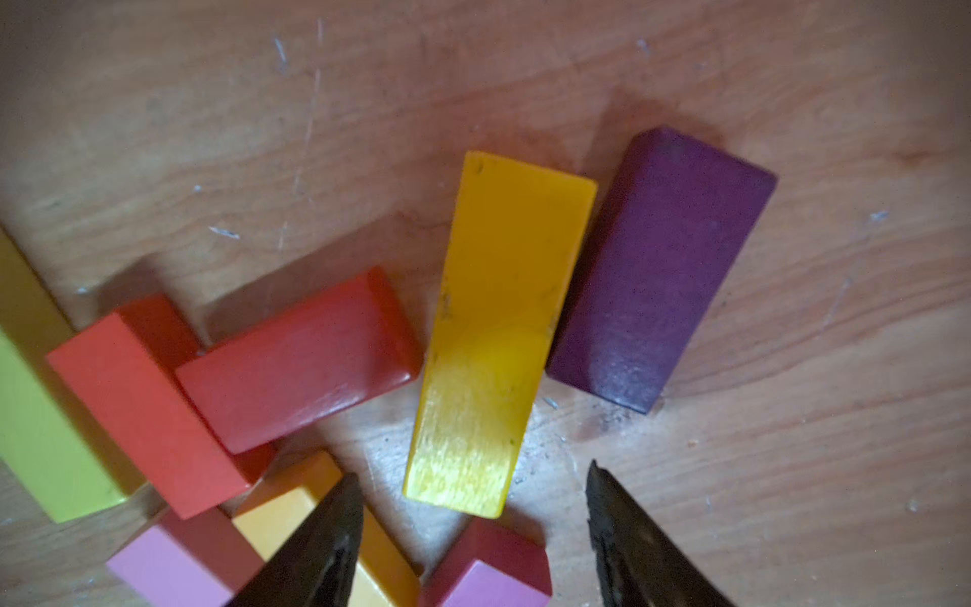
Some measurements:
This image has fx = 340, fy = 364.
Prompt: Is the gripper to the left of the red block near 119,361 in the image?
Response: No

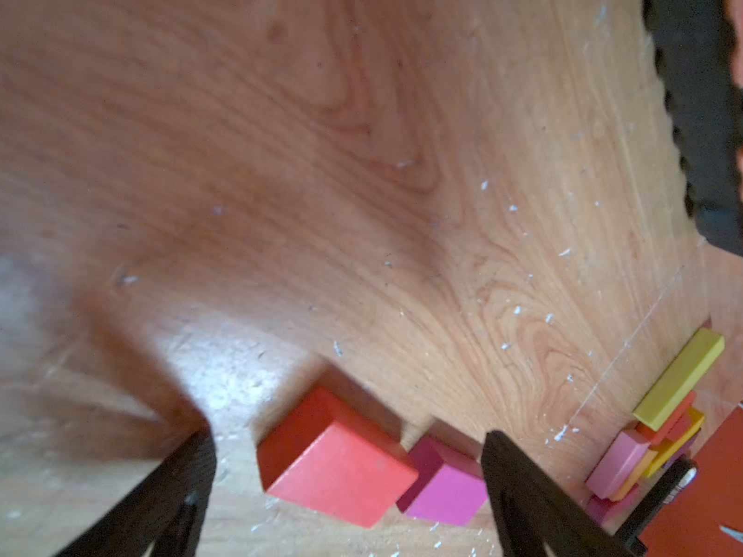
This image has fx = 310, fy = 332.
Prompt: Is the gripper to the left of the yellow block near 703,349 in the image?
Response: Yes

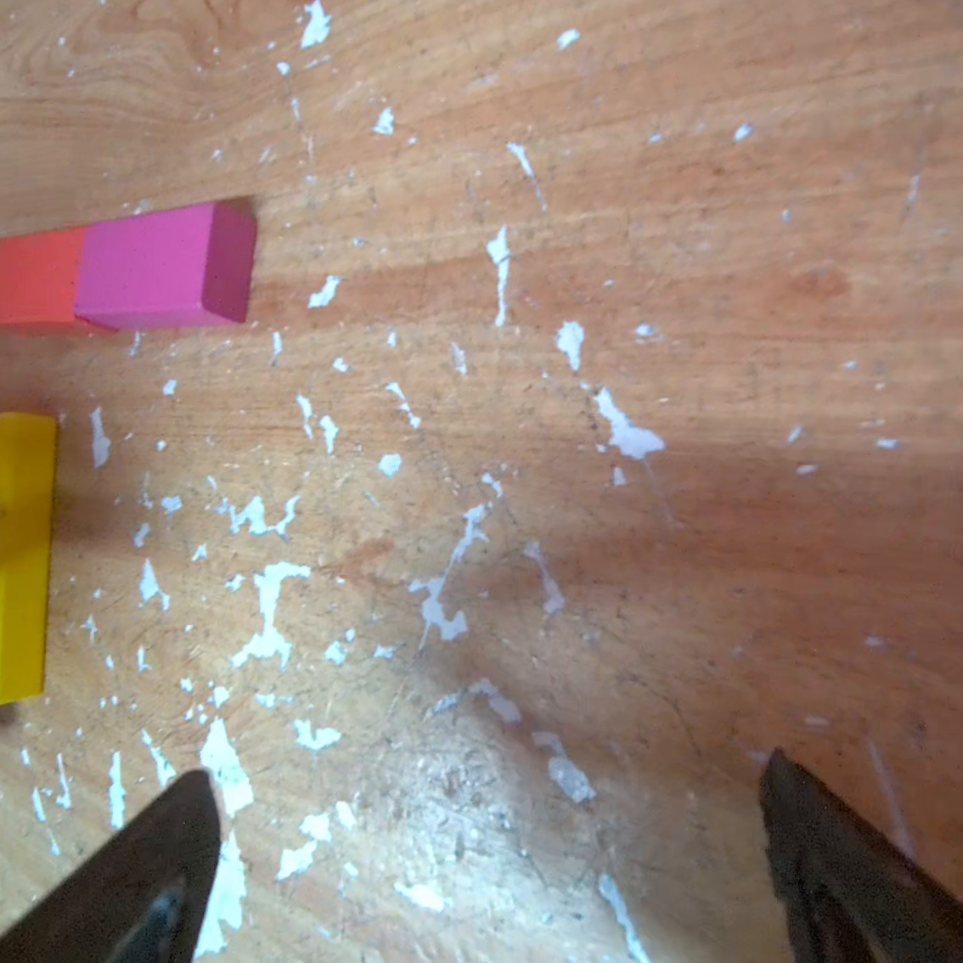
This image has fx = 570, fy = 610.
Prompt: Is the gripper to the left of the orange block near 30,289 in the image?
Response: No

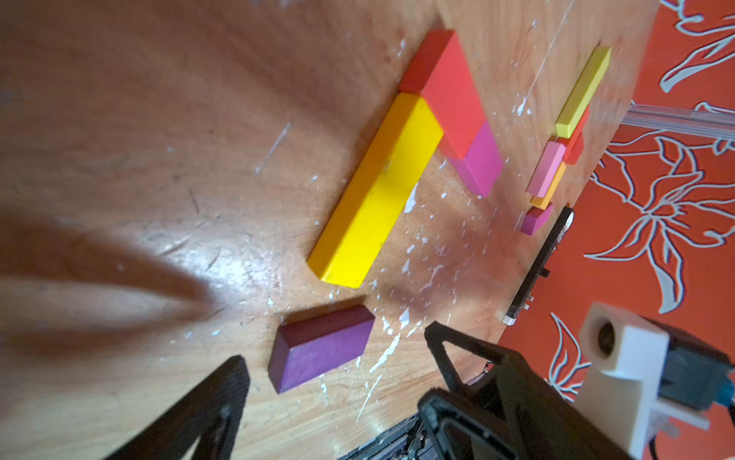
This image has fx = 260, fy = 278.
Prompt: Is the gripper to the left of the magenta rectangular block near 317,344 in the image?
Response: No

